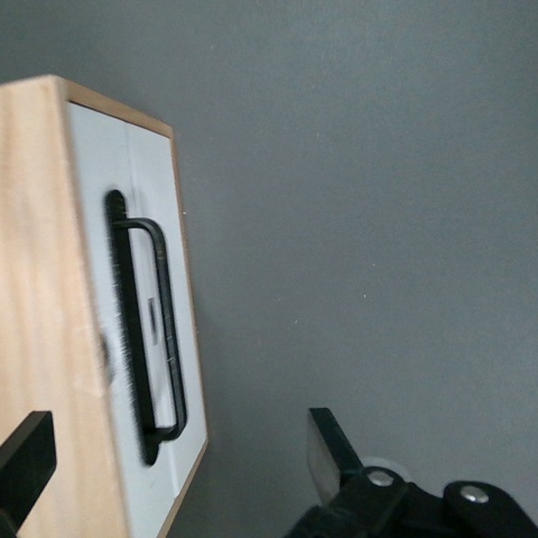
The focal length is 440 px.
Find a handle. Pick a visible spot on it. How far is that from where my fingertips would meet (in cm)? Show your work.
Where the fingertips would meet: pixel (182, 438), depth ≈ 16.4 cm
Handle: pixel (155, 436), depth ≈ 32.3 cm
Forward = object depth − fingertip depth = 32.3 − 16.4 = 15.9 cm
Right of the fingertips ≈ -3.0 cm
Down from the fingertips ≈ 5.9 cm
Total distance = √(forward² + right² + down²) = √(15.9² + (-3.0)² + 5.9²) = 17.2 cm
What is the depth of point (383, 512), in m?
0.09
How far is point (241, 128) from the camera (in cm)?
42.9
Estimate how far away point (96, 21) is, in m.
0.45
